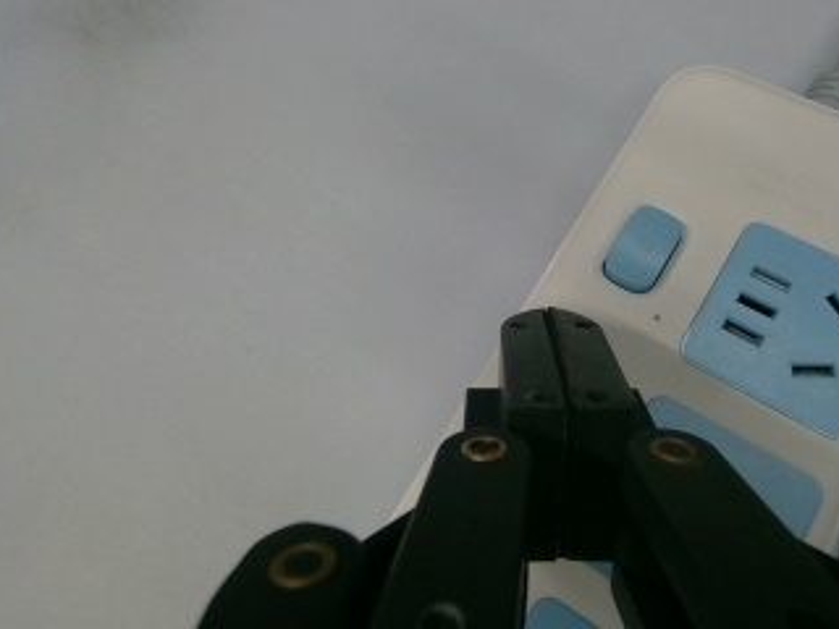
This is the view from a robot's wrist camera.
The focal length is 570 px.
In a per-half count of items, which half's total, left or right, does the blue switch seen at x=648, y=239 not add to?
left
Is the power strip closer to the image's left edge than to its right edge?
no
